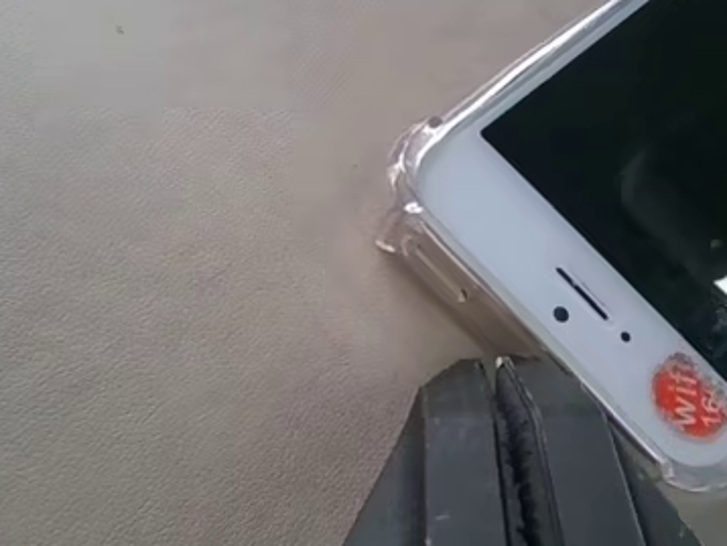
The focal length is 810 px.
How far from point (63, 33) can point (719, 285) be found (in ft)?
0.328

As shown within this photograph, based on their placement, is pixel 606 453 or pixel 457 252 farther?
pixel 457 252

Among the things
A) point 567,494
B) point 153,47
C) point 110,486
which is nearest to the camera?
point 567,494

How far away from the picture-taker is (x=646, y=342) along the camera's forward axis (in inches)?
4.18

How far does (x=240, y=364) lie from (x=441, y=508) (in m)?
0.045

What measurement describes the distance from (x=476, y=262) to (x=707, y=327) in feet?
0.114

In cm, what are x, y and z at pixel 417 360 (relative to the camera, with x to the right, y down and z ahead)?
(0.8, 1.2, 11.0)

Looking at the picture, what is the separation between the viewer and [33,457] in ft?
0.304

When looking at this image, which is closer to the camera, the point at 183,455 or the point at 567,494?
the point at 567,494

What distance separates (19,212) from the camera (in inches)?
4.16

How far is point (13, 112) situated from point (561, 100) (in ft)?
0.248

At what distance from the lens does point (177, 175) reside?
113 mm

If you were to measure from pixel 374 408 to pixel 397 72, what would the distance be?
2.16 inches

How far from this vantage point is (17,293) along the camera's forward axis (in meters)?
0.101

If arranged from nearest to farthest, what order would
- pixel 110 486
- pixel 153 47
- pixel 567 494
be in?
pixel 567 494
pixel 110 486
pixel 153 47

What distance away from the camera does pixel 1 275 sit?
0.101 meters

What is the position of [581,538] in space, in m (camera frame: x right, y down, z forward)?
(0.017, 0.021, 0.060)

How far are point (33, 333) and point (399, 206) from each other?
0.158ft

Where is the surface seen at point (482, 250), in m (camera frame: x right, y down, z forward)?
(0.016, -0.003, 0.105)

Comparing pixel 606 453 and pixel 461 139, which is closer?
pixel 606 453

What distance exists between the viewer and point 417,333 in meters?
0.112

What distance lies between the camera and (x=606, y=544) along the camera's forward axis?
0.060 metres

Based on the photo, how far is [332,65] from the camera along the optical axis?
126 millimetres
